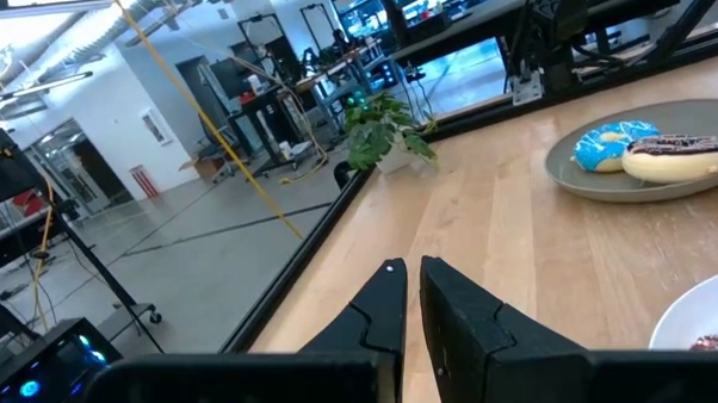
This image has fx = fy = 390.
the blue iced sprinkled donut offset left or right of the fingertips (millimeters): 235 to the right
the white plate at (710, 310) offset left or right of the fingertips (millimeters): 193 to the right
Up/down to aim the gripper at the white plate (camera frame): down
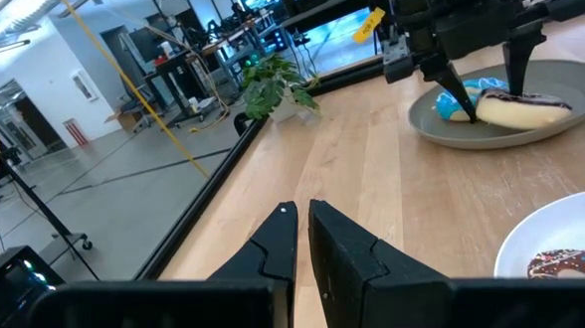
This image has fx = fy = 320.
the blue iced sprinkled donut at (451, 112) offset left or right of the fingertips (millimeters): 221 to the right
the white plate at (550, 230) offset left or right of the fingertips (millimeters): 193 to the right
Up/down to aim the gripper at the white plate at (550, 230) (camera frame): down
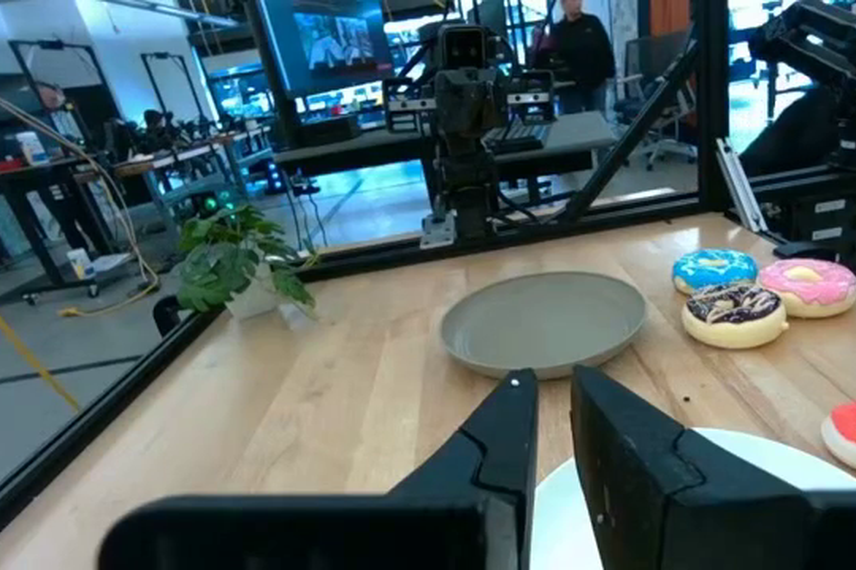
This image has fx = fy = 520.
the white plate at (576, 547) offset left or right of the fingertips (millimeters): 29 to the right
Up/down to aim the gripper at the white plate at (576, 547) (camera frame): down
